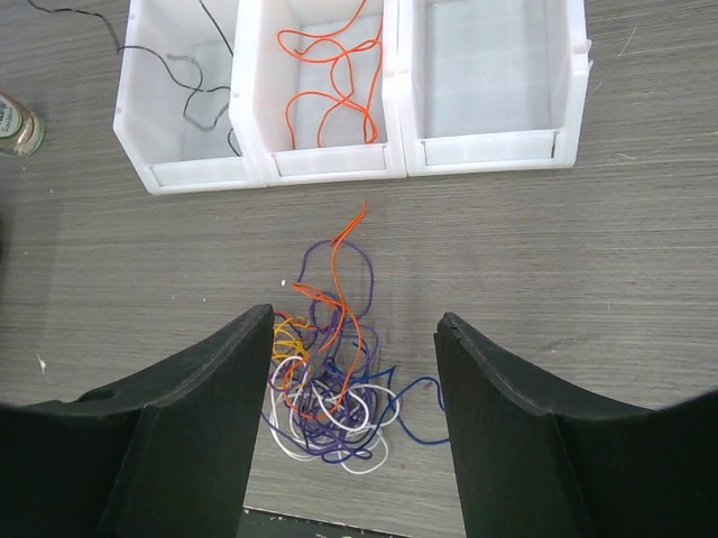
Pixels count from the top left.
- the divided bin at (482, 83) offset left or right (cm; positive means right): +10.4
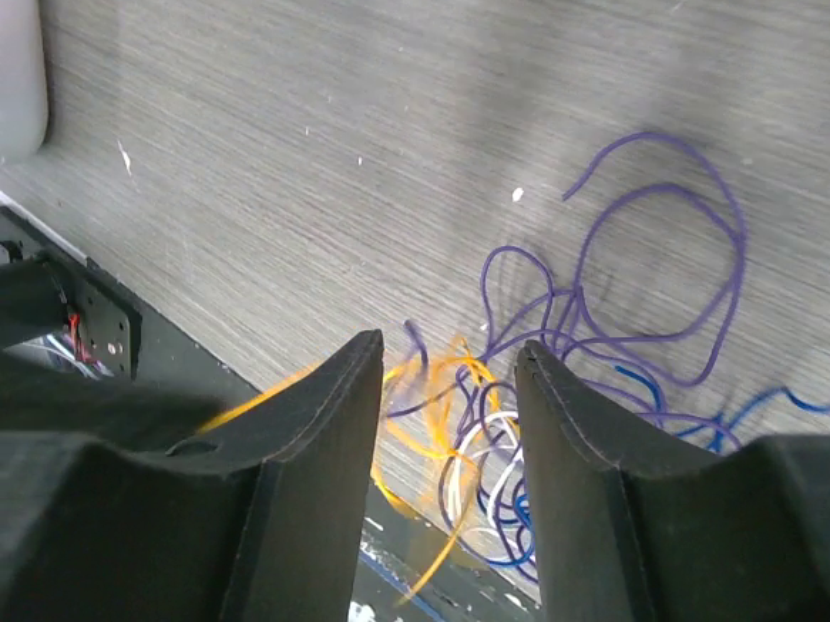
- the bottle offset left or right (cm; count right as positive): -28.0
